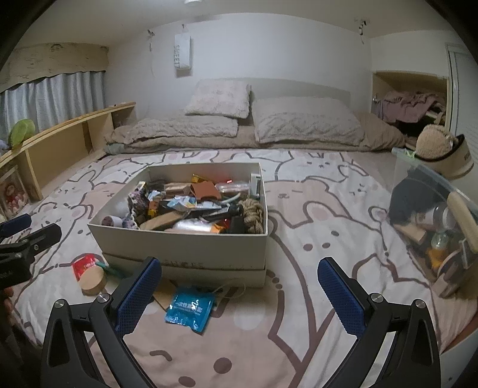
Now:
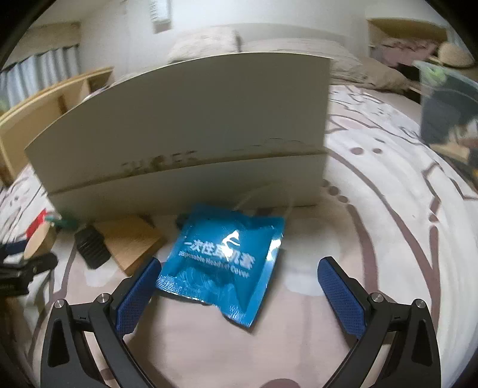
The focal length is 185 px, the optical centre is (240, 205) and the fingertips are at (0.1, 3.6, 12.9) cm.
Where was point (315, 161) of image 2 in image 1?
[260, 273]
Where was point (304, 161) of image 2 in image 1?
[253, 272]
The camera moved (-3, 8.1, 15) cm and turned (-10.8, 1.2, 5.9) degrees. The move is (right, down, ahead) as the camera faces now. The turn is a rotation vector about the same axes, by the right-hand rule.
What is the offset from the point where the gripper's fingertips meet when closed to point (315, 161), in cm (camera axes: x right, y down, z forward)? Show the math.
Match in image 1: (260, 273)
Lens distortion: too large to triangulate
Depth ~ 13.7 cm
Right of the camera ~ 6.0 cm
Down from the camera ~ -3.5 cm
Offset = (right, down, depth) - fingertips = (6.0, -3.5, 13.7) - (0.1, 3.6, 12.9) = (5.9, -7.1, 0.8) cm
Between the fingers? no
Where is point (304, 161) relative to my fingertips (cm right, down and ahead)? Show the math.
Match in image 1: (253, 272)
Lens distortion: too large to triangulate
Depth ~ 13.6 cm
Right of the camera ~ 5.0 cm
Down from the camera ~ -3.5 cm
Offset = (right, down, depth) - fingertips = (5.0, -3.5, 13.6) - (0.1, 3.6, 12.9) = (4.9, -7.1, 0.7) cm
Between the fingers? no
